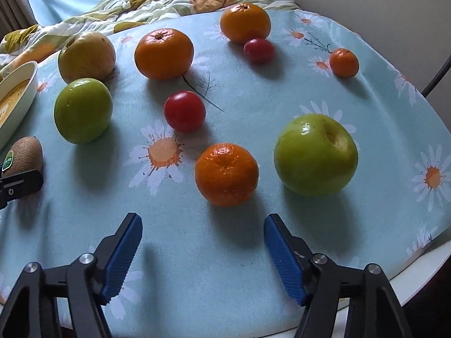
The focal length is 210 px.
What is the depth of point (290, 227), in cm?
11.8
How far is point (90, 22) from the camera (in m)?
0.66
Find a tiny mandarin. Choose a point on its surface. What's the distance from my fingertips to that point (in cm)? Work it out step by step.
Where the fingertips would meet: at (203, 221), depth ≈ 12.9 cm
Tiny mandarin: at (226, 169), depth ≈ 10.7 cm
Forward = object depth − fingertip depth = 10.7 − 12.9 = -2.2 cm
Right of the fingertips ≈ 1.2 cm
Down from the fingertips ≈ -3.4 cm
Straight-line distance = √(forward² + right² + down²) = √((-2.2)² + 1.2² + (-3.4)²) = 4.2 cm
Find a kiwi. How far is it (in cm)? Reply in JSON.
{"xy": [26, 149], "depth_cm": 13.7}
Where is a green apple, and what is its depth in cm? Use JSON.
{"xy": [315, 154], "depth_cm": 9.2}
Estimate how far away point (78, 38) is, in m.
0.16
